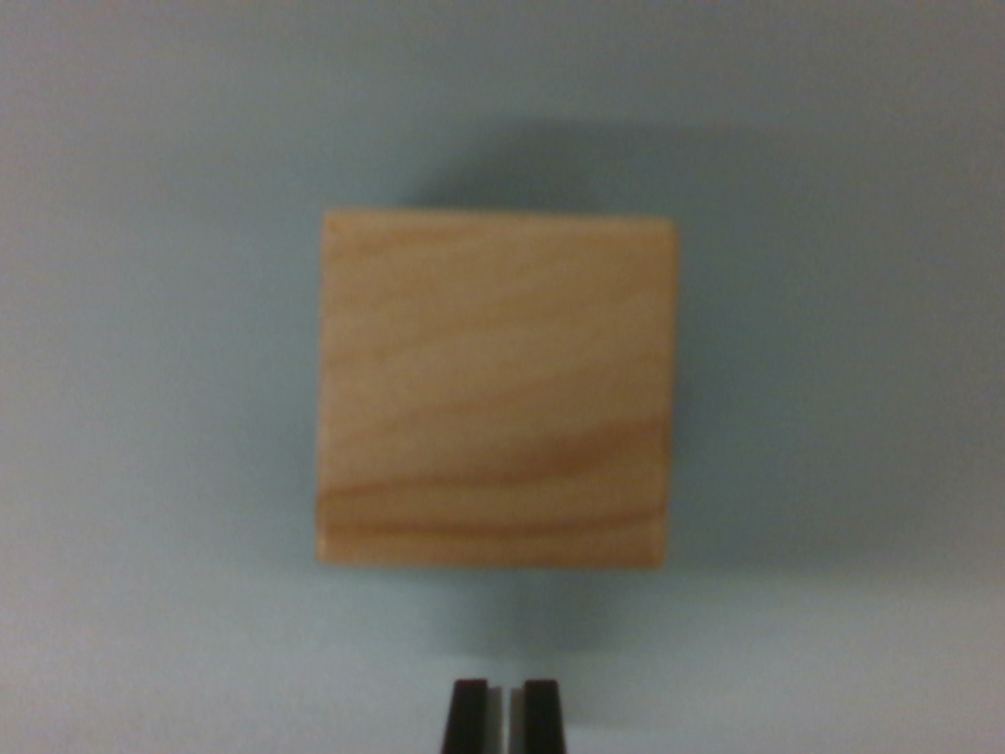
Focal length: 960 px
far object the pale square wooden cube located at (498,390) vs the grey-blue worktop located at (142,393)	grey-blue worktop
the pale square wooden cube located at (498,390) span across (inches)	1.7
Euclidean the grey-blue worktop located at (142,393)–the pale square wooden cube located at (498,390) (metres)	0.069
